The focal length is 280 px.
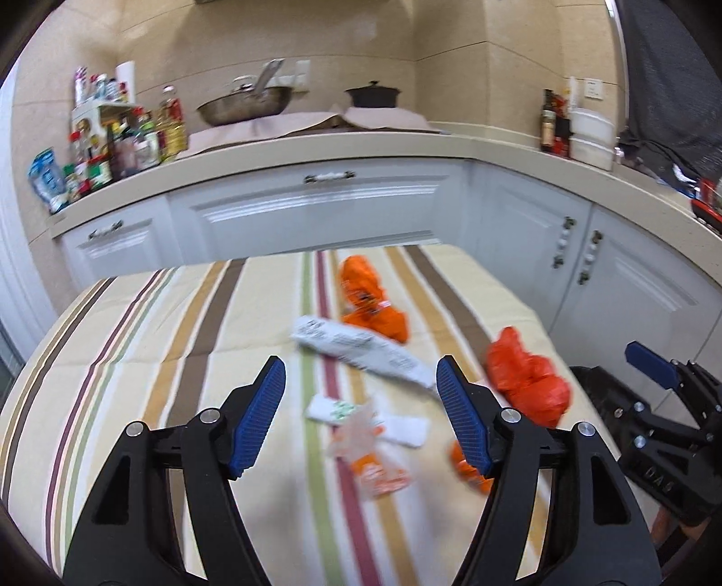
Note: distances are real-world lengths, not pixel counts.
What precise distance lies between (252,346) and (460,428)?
0.233m

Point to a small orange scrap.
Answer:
(469, 469)

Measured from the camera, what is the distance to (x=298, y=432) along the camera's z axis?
0.614 ft

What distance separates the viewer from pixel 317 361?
0.813 feet

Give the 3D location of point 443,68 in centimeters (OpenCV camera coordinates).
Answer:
(31.6, -86.7, 78.9)

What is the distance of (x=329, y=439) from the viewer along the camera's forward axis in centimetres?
18.2

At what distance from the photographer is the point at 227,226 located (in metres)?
0.597

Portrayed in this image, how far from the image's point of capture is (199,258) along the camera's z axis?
0.612 meters

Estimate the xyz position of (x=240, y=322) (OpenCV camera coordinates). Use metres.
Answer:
(-0.139, 0.035, 0.295)

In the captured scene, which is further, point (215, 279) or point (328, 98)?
point (328, 98)

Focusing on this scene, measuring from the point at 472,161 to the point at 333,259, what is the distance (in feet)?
1.822

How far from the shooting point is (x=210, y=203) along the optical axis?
1.815 feet

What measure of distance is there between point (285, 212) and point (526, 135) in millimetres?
855

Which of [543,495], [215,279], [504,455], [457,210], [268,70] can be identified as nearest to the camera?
[504,455]

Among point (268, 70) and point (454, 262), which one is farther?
point (268, 70)

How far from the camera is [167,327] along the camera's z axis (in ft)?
0.934

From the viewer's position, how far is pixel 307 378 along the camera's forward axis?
23.1 centimetres

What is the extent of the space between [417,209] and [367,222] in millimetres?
149
